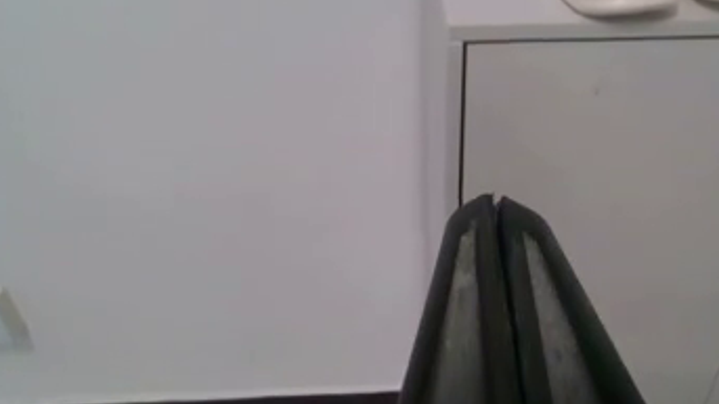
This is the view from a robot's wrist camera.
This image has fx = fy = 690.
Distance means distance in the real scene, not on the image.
Distance of point <667, 49> relative to point <464, 53>? Tell me briefly.
Around 13.3 cm.

Does point <707, 88> fall at a range of less than 27 cm from the camera?
No

Can you estimate how far point <269, 367> is from point <126, 195>? Tell me briefly.
~34.7 cm

